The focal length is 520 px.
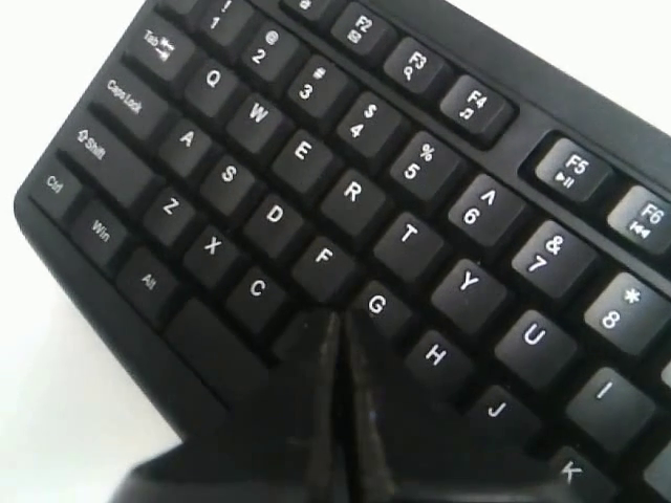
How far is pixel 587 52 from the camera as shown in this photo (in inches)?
5.65

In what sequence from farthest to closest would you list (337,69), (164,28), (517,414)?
(164,28) > (337,69) > (517,414)

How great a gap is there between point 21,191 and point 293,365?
0.475 feet

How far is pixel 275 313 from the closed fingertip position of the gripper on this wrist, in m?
0.03

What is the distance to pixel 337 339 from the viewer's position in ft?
0.33

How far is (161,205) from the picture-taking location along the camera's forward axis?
0.523 ft

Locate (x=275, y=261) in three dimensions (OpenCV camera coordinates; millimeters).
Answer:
(-17, 9, 146)

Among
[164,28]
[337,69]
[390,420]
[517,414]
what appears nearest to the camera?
[390,420]

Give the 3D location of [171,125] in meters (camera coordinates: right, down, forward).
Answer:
(-0.051, -0.033, 0.161)

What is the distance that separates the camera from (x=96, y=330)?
0.562 ft

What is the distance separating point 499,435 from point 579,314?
3.4cm

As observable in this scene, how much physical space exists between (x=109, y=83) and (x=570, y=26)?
0.468ft

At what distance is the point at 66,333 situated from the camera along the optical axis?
0.18 m

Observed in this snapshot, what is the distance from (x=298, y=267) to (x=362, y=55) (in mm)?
62

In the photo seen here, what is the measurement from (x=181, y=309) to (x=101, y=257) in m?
0.04

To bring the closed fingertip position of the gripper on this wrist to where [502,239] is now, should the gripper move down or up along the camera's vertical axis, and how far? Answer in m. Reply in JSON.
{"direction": "up", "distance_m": 0.031}

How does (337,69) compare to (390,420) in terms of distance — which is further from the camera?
(337,69)

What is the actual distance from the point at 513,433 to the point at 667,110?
0.300 feet

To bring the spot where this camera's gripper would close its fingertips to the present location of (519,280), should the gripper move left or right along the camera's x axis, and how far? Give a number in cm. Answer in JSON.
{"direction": "right", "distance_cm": 4.3}

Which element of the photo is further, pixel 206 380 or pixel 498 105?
pixel 206 380

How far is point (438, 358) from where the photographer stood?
12.9 cm

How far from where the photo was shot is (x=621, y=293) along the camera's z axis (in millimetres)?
118

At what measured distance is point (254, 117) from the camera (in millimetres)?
152

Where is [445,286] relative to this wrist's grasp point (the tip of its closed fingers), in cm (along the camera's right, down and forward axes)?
(2.6, -1.9, 1.0)

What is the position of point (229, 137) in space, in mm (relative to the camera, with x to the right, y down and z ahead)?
(-32, -28, 156)

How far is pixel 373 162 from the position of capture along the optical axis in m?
0.14
